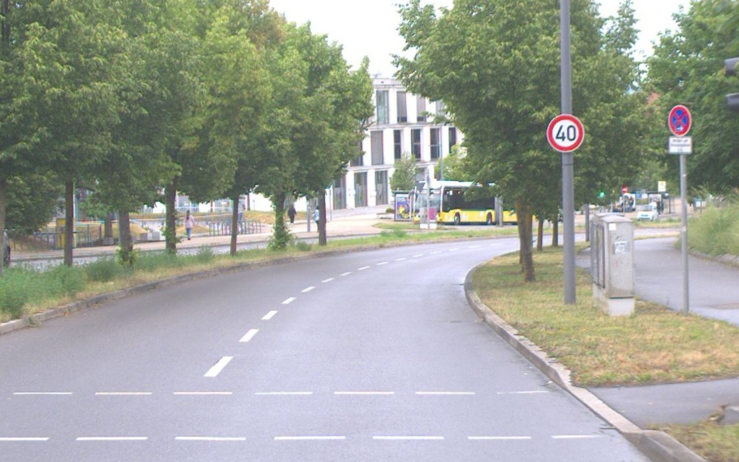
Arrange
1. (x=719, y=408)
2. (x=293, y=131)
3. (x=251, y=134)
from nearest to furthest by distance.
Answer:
(x=719, y=408) < (x=251, y=134) < (x=293, y=131)

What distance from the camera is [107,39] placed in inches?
1486

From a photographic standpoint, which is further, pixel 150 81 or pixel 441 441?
pixel 150 81

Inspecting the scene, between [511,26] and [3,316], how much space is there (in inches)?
615

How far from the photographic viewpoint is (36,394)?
65.4ft

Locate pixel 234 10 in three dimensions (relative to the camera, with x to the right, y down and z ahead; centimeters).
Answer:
(-324, -525, 5432)

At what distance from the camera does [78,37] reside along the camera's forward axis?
37328mm

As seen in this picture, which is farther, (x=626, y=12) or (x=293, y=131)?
(x=293, y=131)

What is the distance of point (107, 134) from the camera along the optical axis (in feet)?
125

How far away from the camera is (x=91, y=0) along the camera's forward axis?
1476 inches

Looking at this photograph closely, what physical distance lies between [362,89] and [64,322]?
48233 mm

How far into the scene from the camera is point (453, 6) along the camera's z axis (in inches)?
1837

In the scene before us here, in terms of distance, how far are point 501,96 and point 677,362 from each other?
75.4 ft

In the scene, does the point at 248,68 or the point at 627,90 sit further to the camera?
the point at 248,68

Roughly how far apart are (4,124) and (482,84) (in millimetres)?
11055

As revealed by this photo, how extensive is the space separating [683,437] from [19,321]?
1678cm

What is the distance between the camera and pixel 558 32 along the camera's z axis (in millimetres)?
43739

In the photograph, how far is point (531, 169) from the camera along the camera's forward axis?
44.3m

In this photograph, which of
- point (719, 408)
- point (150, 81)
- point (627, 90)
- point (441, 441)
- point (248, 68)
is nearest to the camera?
point (441, 441)

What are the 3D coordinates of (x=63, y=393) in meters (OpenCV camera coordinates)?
(-2.70, 1.42, 19.94)

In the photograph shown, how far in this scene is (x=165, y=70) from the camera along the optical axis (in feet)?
149

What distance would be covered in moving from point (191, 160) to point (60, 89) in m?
17.6

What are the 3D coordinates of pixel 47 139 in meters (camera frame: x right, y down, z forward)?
(-5.27, -1.50, 37.08)
